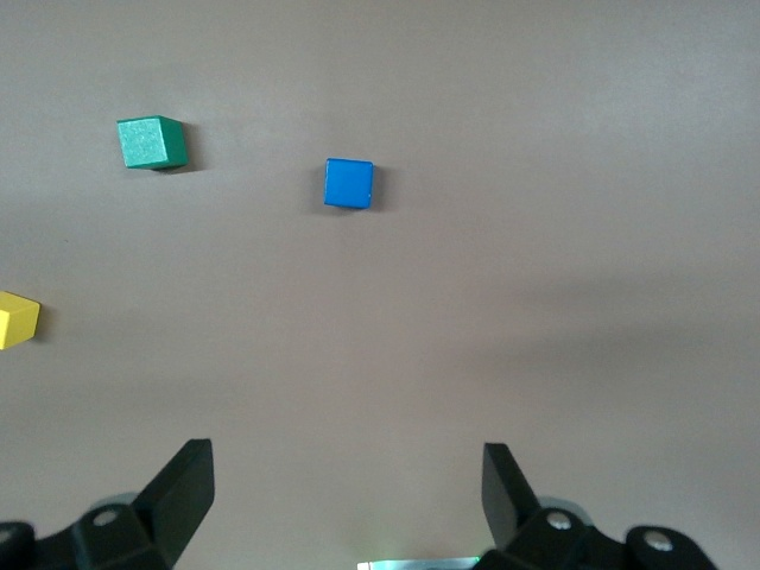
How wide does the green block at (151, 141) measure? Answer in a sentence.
The green block at (151, 141) has a width of 6.5 cm.
